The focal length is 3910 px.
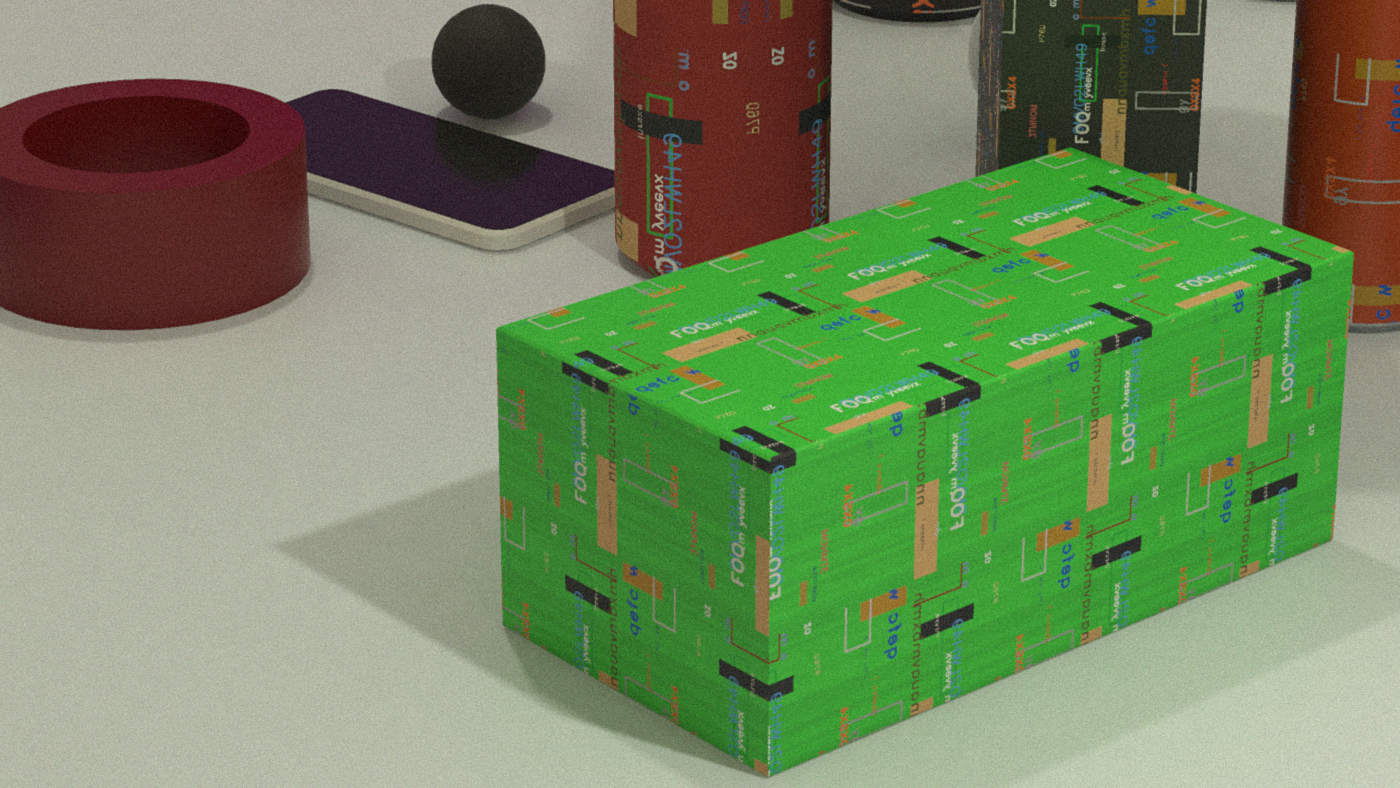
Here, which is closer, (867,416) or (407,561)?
(867,416)

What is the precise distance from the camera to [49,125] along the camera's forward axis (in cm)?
133.0

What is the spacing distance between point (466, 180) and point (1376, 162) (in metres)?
0.328

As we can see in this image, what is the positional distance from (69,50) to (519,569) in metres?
0.543

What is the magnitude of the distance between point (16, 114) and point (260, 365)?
147mm

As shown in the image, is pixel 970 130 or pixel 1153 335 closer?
pixel 1153 335

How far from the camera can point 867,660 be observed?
1.016 m

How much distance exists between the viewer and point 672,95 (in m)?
1.284

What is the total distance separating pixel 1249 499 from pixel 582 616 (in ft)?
0.642

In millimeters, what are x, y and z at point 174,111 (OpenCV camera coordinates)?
(-181, -97, 1347)

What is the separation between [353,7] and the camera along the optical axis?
1.589m

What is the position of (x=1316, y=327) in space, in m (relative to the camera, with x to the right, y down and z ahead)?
(0.173, -0.019, 1.097)

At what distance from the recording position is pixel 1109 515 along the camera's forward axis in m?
1.063

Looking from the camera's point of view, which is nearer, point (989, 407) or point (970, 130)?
point (989, 407)

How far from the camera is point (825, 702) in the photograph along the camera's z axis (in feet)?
3.315

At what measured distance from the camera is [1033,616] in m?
1.055

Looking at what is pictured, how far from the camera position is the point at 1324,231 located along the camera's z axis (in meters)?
1.264
